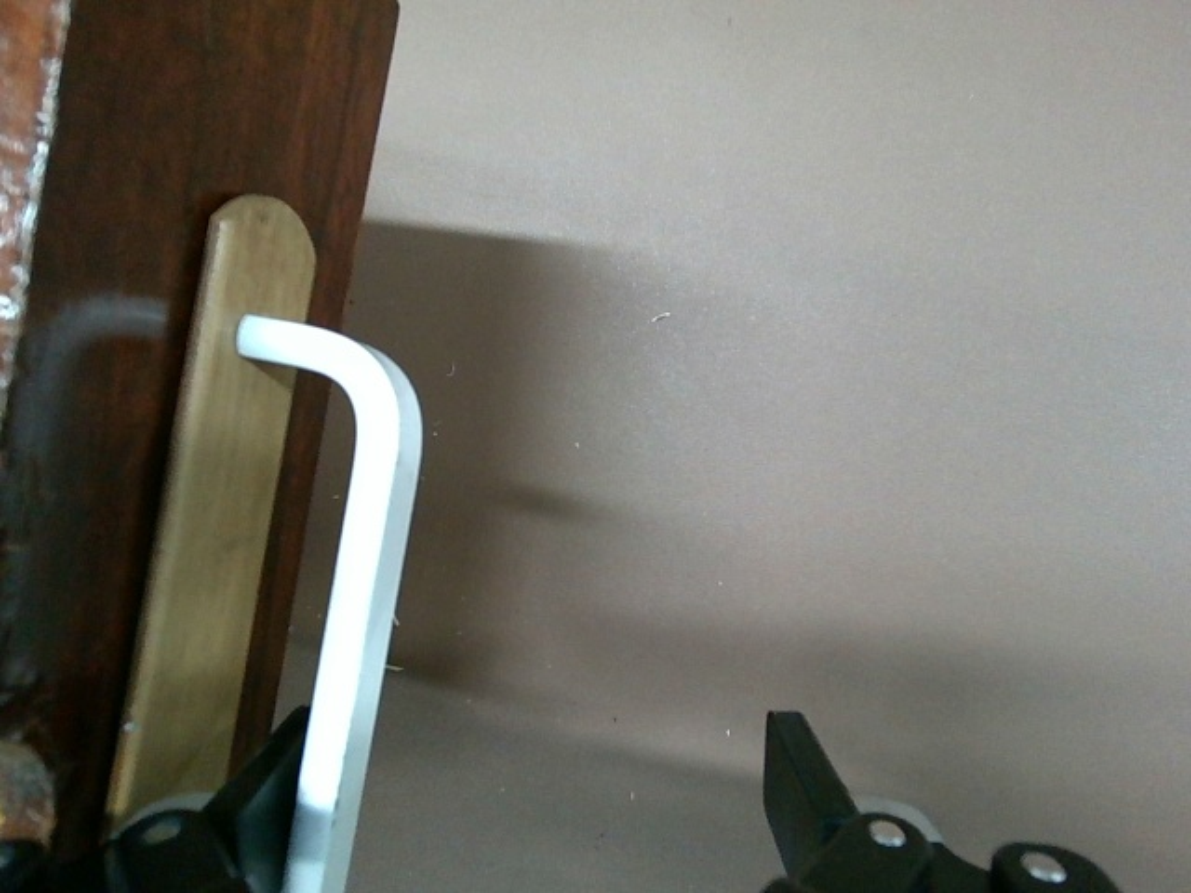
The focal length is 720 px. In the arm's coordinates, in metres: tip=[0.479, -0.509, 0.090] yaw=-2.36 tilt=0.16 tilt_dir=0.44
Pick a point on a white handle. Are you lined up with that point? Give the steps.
White handle: at (386, 460)
Where the gripper would land: (615, 610)
Gap right in the picture: about -0.014 m
Gap up in the picture: about 0.064 m
Picture right, in the arm's axes = (cos(yaw), sin(yaw)) = (cos(-2.36), sin(-2.36)) = (-0.710, -0.704)
Picture up, in the arm's axes = (-sin(yaw), cos(yaw)) = (0.704, -0.710)
Move = gap right * picture right + gap up * picture up = -0.014 * (-0.710, -0.704) + 0.064 * (0.704, -0.710) = (0.055, -0.036) m
Goal = tip + move = (0.479, -0.509) + (0.055, -0.036) = (0.534, -0.545) m
Distance to move = sqrt(0.055^2 + (-0.036)^2) = 0.066 m
Lined up (within 0.02 m)? 0.066 >= 0.02, so no
